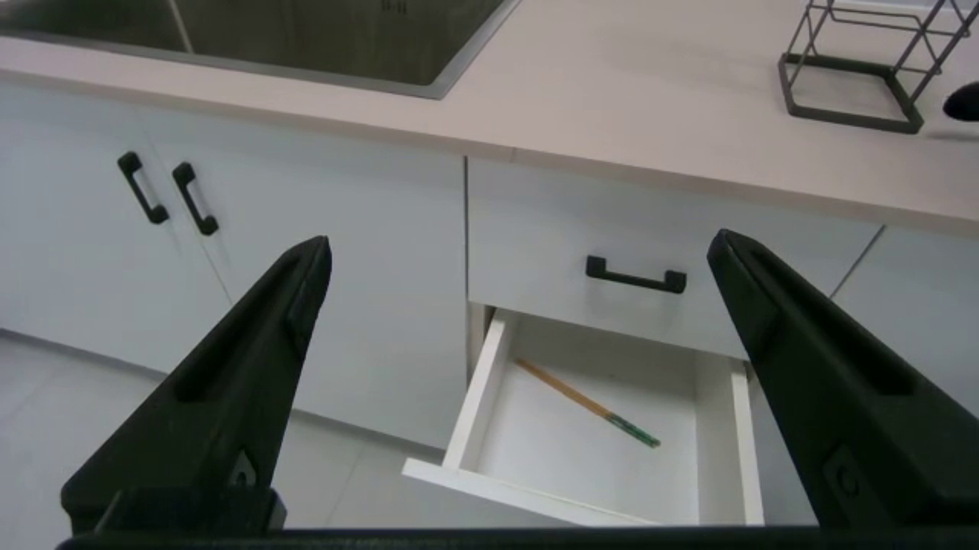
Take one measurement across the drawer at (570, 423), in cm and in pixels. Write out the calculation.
Physical size ≈ 33.0 cm
Endpoints: (466, 401), (755, 462)
Apparent size = √((755 - 466)² + (462 - 401)²) = 295 px
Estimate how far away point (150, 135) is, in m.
0.572
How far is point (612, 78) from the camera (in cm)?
57.5
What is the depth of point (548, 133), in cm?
47.1
